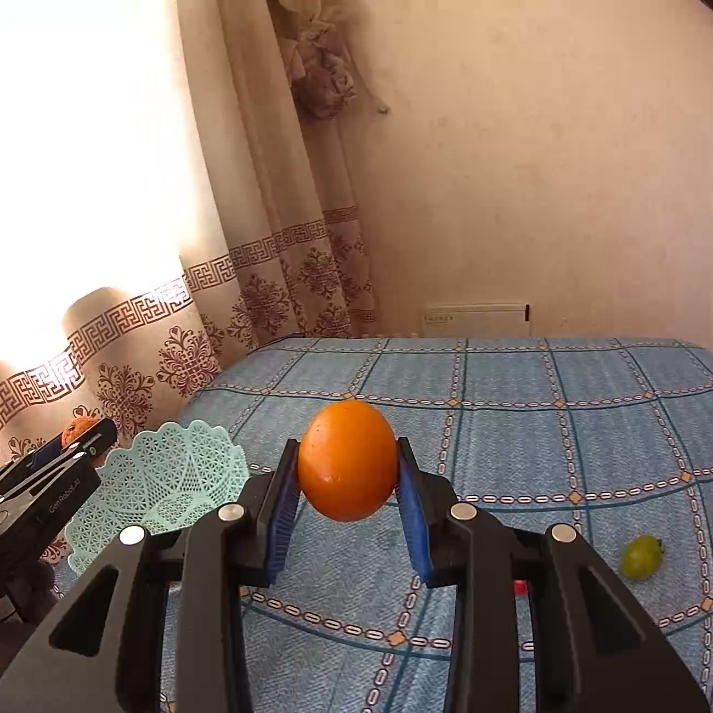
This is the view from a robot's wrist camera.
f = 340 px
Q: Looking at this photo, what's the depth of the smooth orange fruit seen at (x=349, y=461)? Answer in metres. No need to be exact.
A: approx. 0.10 metres
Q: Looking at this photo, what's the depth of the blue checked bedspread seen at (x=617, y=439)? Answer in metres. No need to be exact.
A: approx. 0.25 metres
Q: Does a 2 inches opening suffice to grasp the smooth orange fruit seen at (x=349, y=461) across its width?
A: yep
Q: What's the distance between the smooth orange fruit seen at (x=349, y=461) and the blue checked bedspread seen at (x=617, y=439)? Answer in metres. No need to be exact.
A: approx. 0.32 metres
